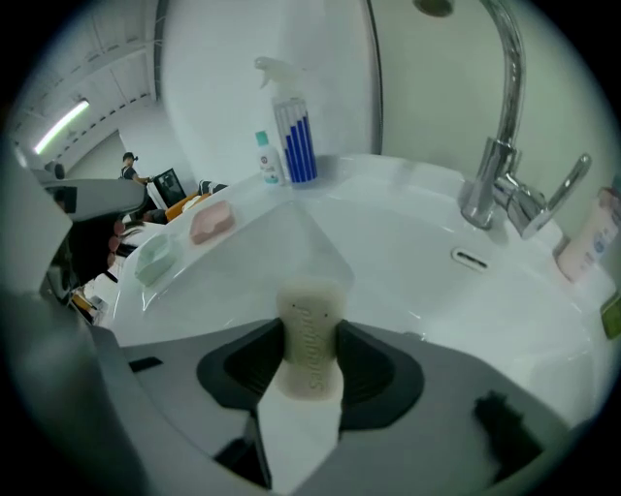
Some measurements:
Between pixel (310, 210) and pixel (419, 197), the more distant from the lens is pixel (310, 210).
The estimated depth of pixel (266, 190) from the camera is 0.321 metres.
As for pixel (413, 229) and pixel (228, 256), the farther away is pixel (228, 256).
The 3D distance between pixel (413, 229) and pixel (266, 190) comes to 0.305 metres.
In this image, the depth of pixel (357, 215) is roughly 0.211 metres.
